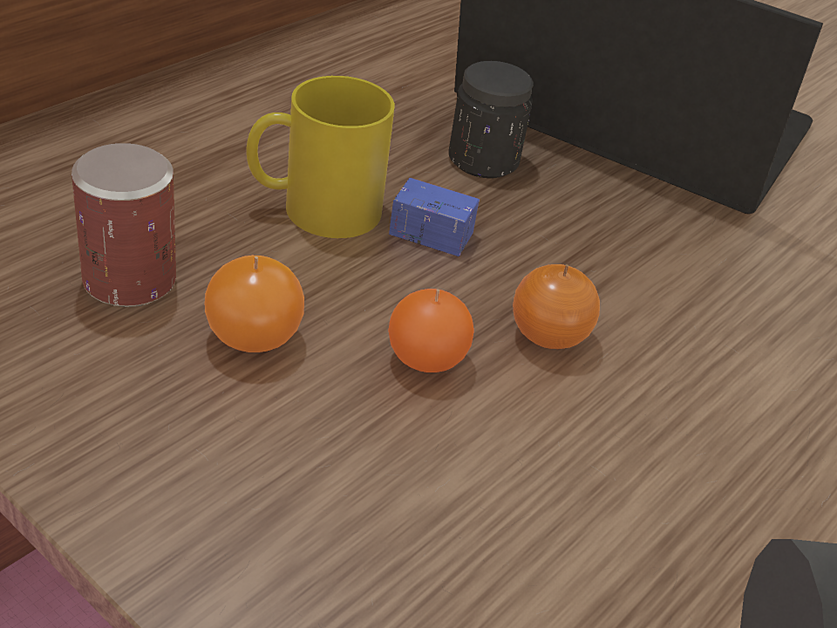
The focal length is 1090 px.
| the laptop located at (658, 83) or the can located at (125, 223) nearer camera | the can |
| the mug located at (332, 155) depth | 91.2 cm |
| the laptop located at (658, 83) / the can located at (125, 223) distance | 52.0 cm |
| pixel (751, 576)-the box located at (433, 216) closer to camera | pixel (751, 576) |
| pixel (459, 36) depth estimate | 112.5 cm |
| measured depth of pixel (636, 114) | 107.0 cm |
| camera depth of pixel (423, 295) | 82.7 cm |
